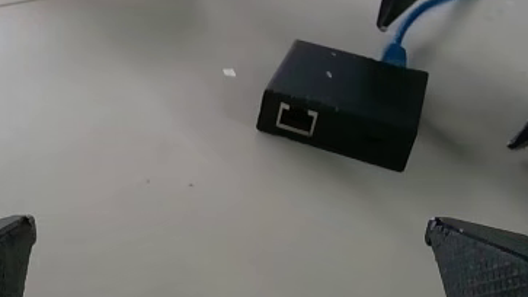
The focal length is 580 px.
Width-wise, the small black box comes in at 55 mm.
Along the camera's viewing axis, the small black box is 210 mm out.
